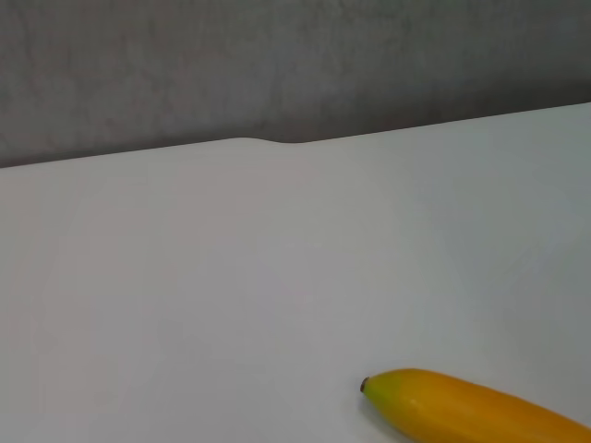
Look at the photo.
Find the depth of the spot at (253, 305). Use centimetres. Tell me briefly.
The camera sees the spot at (253, 305) at a depth of 37.6 centimetres.
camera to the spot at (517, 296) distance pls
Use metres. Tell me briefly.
From where the picture was taken, the spot at (517, 296) is about 0.375 metres away.
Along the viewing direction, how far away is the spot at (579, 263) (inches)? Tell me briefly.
Along the camera's viewing axis, the spot at (579, 263) is 15.6 inches out.
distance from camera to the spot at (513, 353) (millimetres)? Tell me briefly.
From the viewpoint of this photo, the spot at (513, 353) is 340 millimetres away.
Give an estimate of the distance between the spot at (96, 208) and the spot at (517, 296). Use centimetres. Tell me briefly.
As the crow flies, the spot at (96, 208) to the spot at (517, 296) is 32.7 centimetres.
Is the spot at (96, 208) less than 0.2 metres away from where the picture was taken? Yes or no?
no
